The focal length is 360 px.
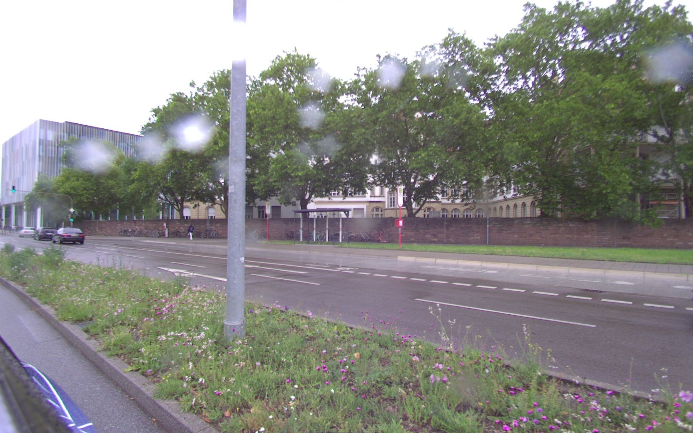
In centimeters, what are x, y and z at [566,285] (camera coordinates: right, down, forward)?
(638, 192, 1017)

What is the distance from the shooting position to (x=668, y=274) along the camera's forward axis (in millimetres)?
10671

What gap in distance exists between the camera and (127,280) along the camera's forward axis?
28.2 ft

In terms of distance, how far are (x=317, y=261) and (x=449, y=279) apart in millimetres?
8034

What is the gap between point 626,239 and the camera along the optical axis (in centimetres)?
2849

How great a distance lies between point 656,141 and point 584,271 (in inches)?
1458

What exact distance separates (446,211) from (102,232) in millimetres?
57495

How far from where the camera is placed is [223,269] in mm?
13209

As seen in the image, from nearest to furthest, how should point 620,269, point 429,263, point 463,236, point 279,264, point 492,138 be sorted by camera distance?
1. point 620,269
2. point 429,263
3. point 279,264
4. point 492,138
5. point 463,236

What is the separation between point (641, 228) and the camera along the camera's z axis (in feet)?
93.1

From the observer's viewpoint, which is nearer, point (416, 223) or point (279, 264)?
point (279, 264)

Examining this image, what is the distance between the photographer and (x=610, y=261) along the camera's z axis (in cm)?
1384

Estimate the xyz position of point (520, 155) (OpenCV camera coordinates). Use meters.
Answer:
(12.45, -4.05, 24.97)

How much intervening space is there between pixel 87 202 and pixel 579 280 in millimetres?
69476

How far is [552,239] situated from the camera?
29.5m

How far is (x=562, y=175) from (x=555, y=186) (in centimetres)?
191

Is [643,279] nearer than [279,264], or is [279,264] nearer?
[643,279]

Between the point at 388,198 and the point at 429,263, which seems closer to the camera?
the point at 429,263

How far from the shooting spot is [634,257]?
1420 cm

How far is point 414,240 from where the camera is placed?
32307 mm

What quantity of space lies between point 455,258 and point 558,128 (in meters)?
15.6

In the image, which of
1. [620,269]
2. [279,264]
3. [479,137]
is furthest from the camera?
[479,137]

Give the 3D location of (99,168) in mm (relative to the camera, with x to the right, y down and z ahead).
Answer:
(-37478, -7001, 55823)
